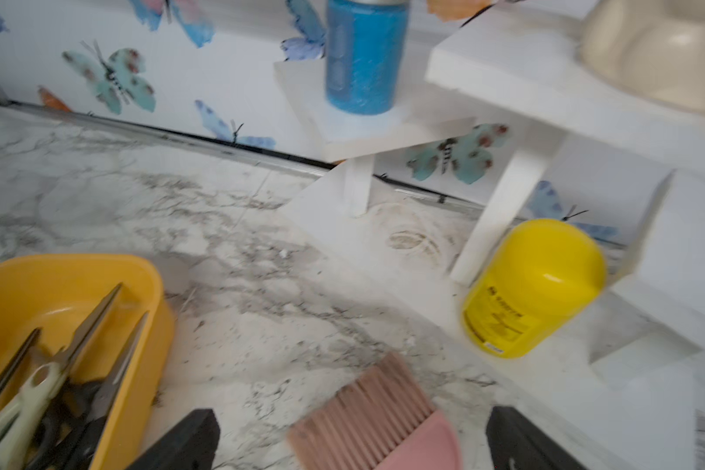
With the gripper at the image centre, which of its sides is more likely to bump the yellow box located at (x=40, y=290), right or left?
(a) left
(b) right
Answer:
(a)
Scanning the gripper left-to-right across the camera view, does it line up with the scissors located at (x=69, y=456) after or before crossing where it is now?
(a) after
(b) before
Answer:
(b)
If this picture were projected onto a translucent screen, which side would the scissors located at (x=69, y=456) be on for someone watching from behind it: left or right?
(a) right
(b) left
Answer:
(a)
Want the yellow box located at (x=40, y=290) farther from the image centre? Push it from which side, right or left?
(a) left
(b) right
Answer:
(b)
